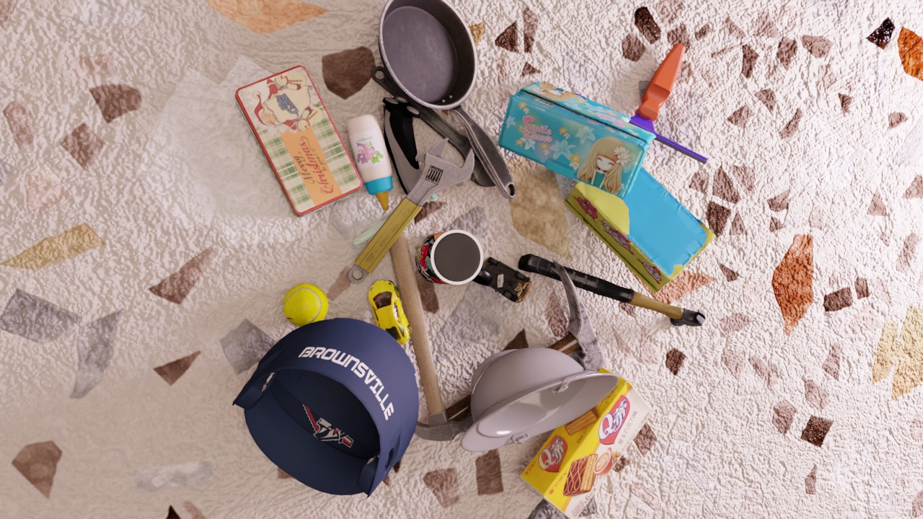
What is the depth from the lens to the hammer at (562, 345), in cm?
105.5
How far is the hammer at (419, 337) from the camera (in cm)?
102.5
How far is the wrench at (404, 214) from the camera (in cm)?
101.1
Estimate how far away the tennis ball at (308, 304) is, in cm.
97.4
